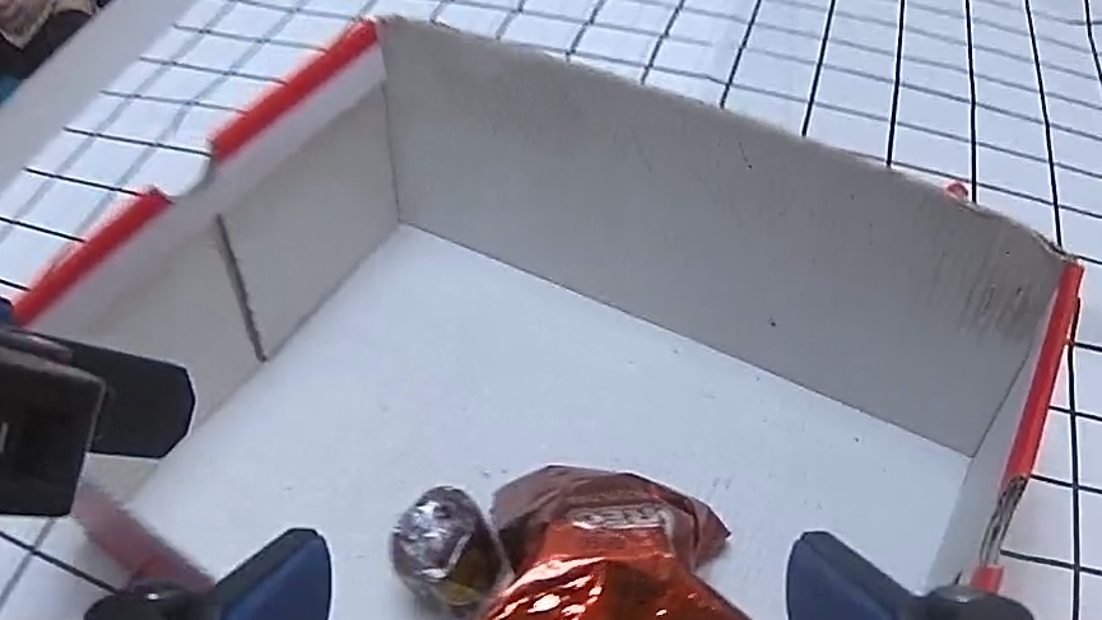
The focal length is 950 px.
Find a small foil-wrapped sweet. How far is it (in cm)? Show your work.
Pixel: (443, 545)
Endpoints: (406, 588), (488, 524)
Size in the image = sqrt((488 - 406)**2 + (588 - 524)**2) = 104 px
Physical size ~ 3.4 cm
Depth = focal length * physical size / size in the image = 950 * 3.4 / 104 = 31.1 cm
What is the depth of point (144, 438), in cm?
16.2
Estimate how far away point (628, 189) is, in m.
0.36
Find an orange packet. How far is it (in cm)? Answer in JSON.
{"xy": [609, 579], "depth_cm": 24.8}
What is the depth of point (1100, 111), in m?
0.52
